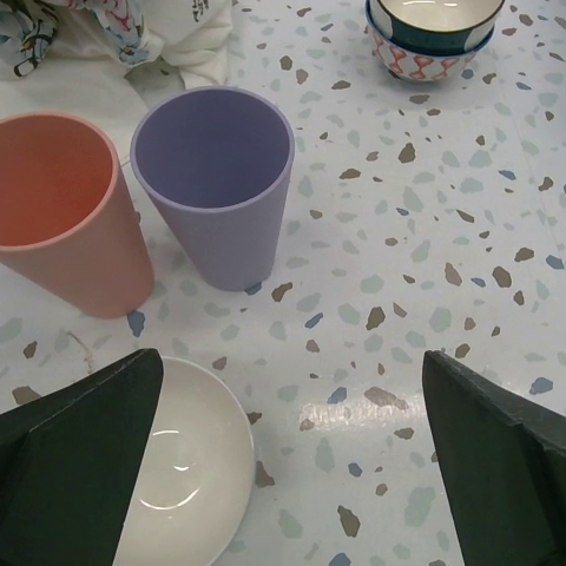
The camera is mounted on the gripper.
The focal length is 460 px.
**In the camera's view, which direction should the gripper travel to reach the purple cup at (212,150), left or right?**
left

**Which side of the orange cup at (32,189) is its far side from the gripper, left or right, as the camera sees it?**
left

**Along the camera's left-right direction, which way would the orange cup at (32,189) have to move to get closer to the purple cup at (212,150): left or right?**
right

